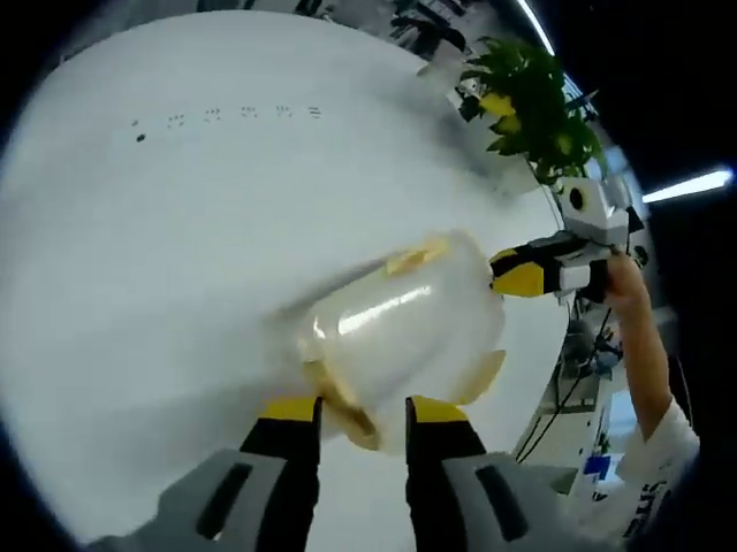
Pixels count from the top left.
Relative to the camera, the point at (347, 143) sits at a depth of 10.1 inches.
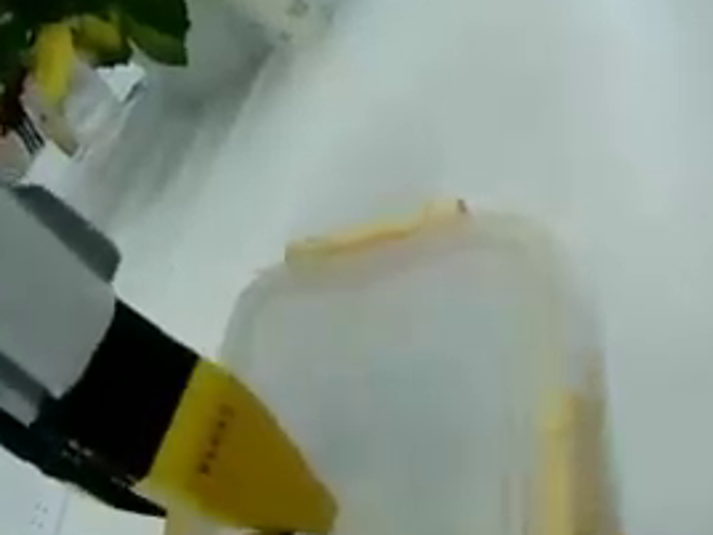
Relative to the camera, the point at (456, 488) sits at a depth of 6.8 inches.
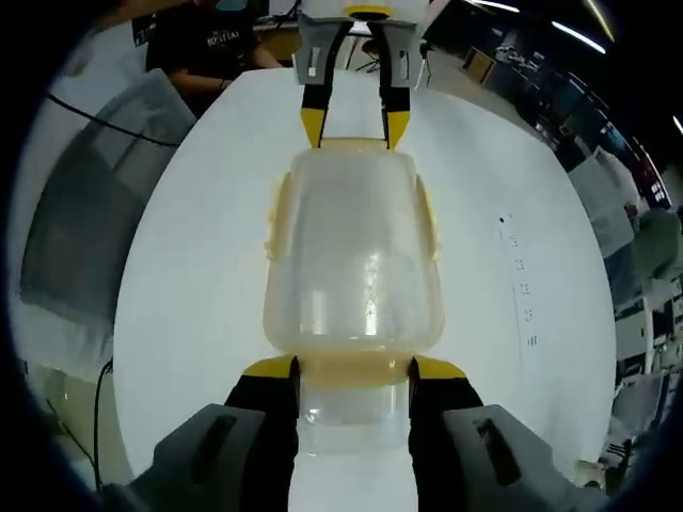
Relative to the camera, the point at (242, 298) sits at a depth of 8.7 inches.
